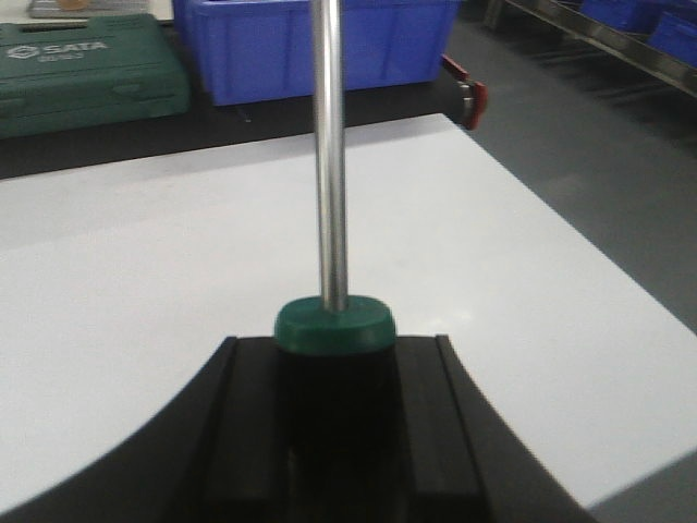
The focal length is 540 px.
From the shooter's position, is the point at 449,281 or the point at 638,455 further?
the point at 449,281

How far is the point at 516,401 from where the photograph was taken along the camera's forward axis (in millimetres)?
572

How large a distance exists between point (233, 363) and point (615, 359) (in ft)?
2.081

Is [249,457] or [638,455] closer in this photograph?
[249,457]

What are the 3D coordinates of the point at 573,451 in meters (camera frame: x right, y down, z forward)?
(0.232, 0.211, 0.534)

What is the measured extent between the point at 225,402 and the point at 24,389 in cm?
54.1

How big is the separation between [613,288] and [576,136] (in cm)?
215.1

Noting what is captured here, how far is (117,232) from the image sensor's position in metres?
0.713

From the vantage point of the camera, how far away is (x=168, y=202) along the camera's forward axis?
77.0cm

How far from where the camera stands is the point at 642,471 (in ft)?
1.722

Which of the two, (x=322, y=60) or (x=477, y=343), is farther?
(x=477, y=343)

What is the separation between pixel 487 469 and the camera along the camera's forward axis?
7.1 cm

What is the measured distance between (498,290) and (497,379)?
0.140 m

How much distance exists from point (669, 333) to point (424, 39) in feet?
2.020

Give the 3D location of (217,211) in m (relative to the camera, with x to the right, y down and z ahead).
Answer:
(-0.170, -0.035, 0.763)

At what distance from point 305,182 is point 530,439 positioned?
0.477 meters

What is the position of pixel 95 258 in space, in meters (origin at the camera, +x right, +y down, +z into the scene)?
(-0.301, 0.027, 0.672)

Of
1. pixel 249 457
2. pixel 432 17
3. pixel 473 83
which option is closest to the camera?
pixel 249 457

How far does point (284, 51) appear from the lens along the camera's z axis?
2.888 ft

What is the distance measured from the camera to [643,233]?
2.087 meters

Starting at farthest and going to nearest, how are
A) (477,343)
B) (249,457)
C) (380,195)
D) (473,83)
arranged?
1. (473,83)
2. (380,195)
3. (477,343)
4. (249,457)

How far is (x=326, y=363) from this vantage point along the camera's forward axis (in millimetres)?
101

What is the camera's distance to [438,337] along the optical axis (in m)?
0.111
